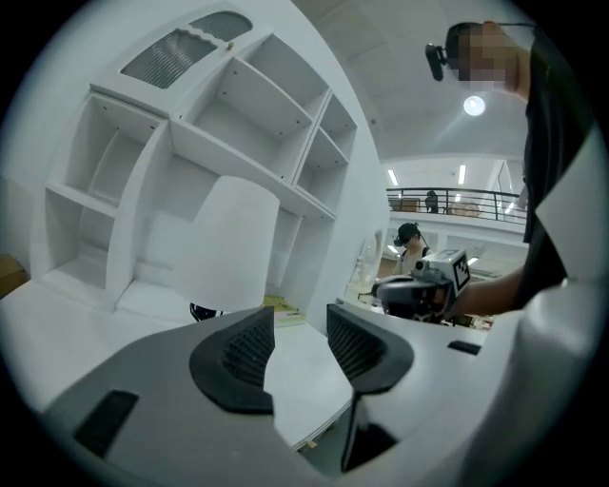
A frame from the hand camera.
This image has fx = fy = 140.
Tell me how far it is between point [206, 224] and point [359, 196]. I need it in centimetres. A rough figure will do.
135 centimetres

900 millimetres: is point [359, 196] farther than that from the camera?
yes

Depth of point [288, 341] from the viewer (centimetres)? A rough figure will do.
43 centimetres

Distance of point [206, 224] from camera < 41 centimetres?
yes

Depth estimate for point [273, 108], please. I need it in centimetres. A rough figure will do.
46 centimetres

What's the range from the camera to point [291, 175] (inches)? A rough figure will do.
19 inches

